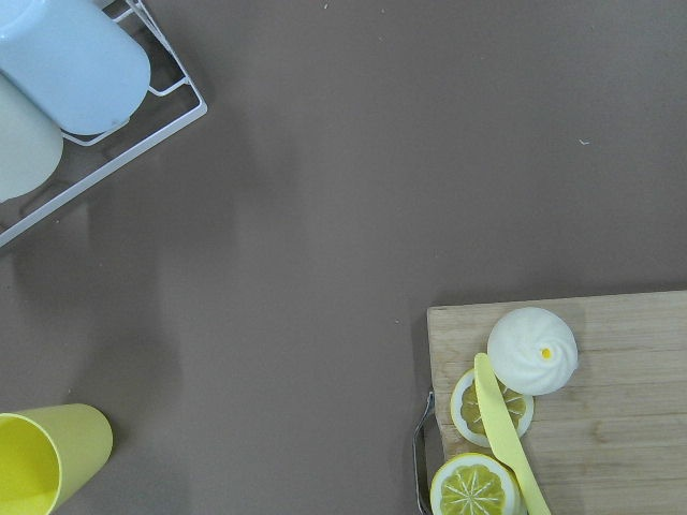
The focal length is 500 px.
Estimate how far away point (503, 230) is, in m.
0.38
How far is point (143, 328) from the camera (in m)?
0.40
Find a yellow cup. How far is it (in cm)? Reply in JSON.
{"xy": [43, 460], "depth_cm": 37.5}
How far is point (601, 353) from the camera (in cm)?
35.7
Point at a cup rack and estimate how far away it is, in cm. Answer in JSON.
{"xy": [140, 146], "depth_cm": 40.5}
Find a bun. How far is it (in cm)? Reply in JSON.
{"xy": [532, 350], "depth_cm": 32.3}
